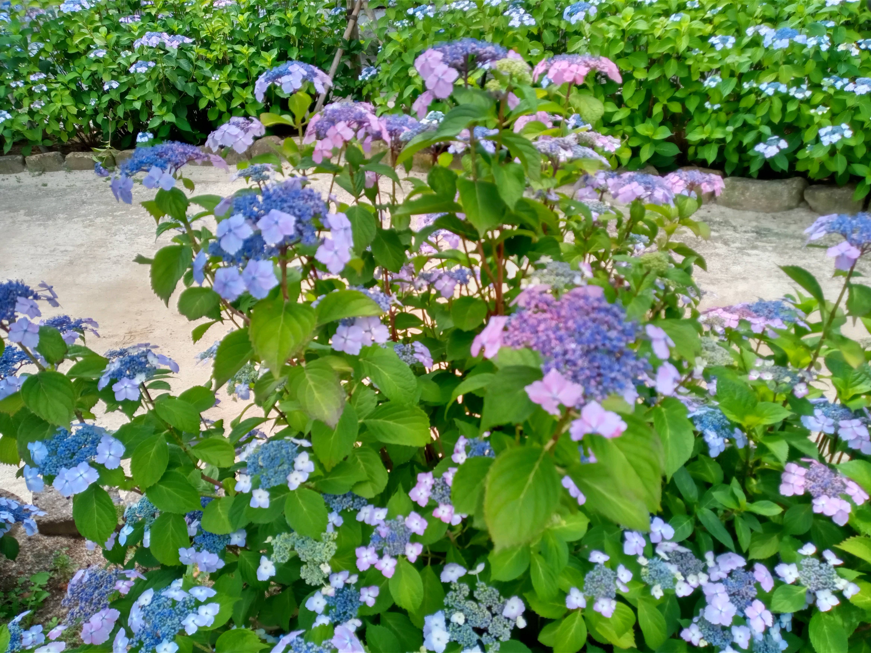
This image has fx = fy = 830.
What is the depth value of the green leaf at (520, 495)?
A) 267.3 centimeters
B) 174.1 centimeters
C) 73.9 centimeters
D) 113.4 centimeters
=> C
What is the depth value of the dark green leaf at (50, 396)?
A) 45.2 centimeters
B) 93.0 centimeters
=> B
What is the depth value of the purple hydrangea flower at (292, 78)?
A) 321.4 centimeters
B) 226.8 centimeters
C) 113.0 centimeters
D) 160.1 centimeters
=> C
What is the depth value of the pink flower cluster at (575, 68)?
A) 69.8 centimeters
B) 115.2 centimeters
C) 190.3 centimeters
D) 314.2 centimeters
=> B
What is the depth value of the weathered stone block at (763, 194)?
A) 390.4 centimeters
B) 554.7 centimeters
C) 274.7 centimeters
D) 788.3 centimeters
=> C
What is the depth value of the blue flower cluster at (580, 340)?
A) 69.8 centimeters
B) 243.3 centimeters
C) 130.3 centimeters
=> A
